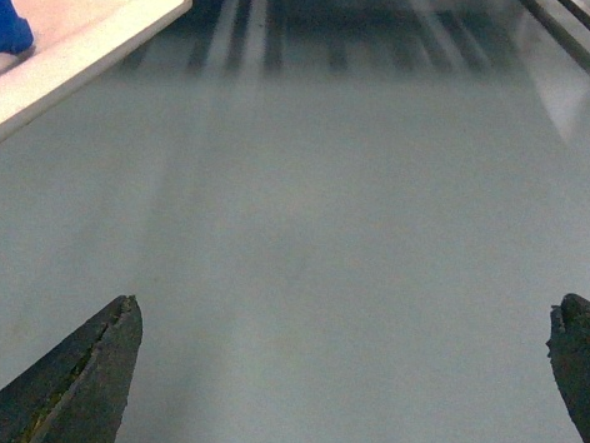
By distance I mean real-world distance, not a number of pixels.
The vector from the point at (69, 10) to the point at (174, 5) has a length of 51 millimetres.
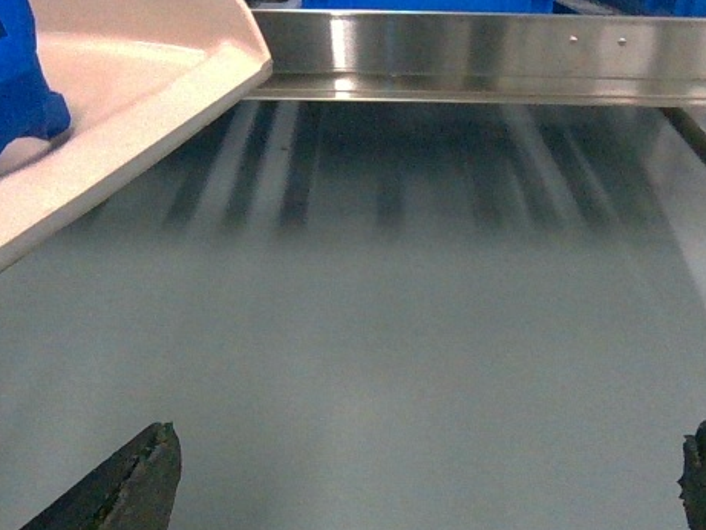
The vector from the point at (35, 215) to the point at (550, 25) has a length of 686 millimetres.
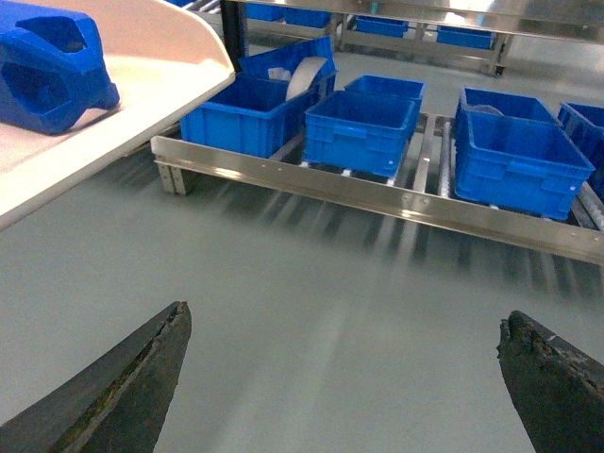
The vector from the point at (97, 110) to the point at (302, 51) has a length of 1576 millimetres.
